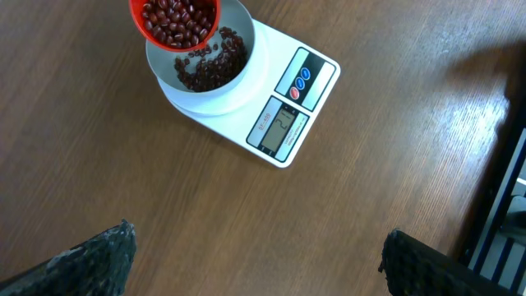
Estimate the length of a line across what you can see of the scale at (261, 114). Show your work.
True size ≈ 15.3 cm
Edges: (217, 132), (274, 29)
Size in the image = √((274 - 217)² + (132 - 29)²) = 118 px
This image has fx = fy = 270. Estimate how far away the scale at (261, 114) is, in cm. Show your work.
Distance = focal length × true size / size in the image = 270 × 15.3 / 118 = 35.0 cm
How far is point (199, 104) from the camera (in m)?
0.32
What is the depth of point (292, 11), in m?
0.37
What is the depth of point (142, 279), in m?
0.34
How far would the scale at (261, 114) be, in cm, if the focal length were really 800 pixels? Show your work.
Distance = focal length × true size / size in the image = 800 × 15.3 / 118 = 103.7 cm
